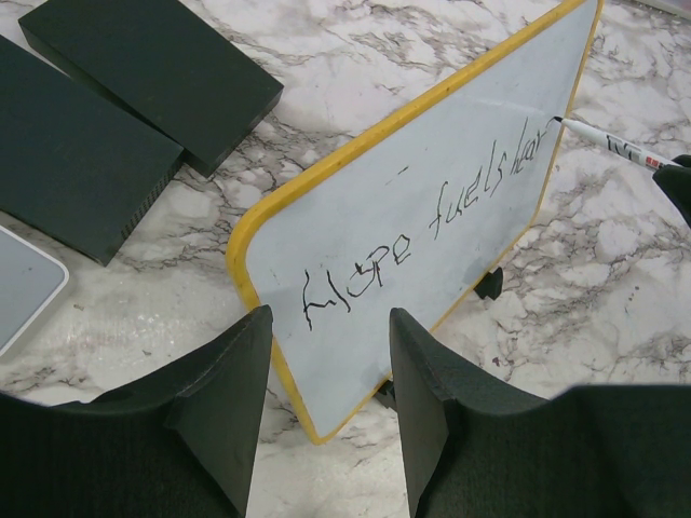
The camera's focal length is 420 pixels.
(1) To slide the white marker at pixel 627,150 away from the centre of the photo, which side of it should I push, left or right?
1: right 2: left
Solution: 2
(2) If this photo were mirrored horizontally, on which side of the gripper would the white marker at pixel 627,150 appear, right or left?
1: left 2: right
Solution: 1
